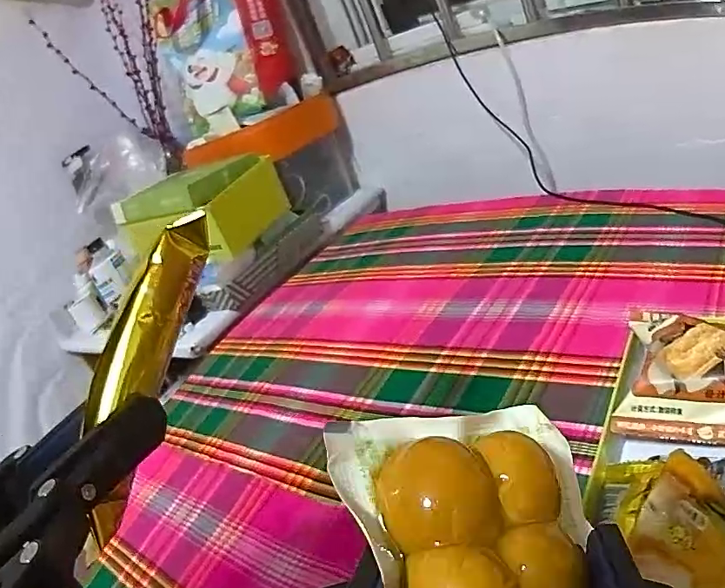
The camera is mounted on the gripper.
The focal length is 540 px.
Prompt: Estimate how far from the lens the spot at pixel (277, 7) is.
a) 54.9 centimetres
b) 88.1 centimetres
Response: b

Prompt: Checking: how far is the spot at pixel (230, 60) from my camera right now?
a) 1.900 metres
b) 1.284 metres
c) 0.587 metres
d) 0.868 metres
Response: d

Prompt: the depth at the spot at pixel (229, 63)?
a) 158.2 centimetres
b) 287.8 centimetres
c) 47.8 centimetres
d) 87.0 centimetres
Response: d

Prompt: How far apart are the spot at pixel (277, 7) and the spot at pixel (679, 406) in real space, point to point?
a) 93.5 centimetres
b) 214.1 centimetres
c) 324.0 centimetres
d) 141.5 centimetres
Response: a

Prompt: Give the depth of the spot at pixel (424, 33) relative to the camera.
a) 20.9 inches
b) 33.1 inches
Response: b

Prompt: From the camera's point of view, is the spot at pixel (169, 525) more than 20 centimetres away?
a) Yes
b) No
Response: a

